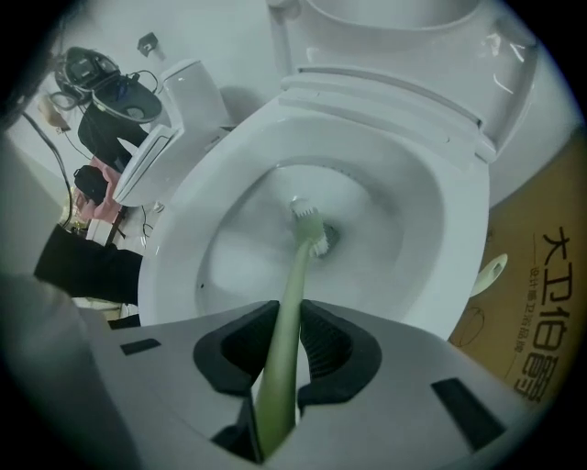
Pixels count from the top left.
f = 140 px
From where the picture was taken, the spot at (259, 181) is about 25.9 centimeters away.
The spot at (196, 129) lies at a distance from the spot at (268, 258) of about 65.6 centimeters.
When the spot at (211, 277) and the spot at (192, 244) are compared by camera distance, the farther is the spot at (211, 277).
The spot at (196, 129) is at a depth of 46.1 centimeters.
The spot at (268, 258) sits 30.7 centimeters from the camera.
